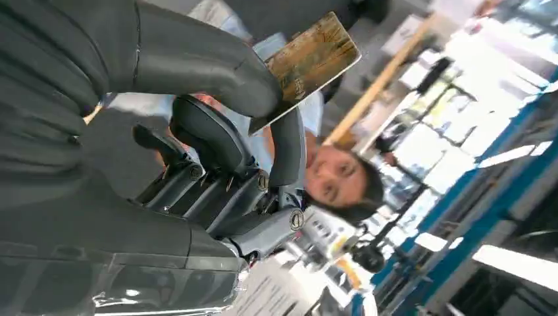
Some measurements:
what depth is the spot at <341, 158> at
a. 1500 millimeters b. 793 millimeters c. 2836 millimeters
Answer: b.
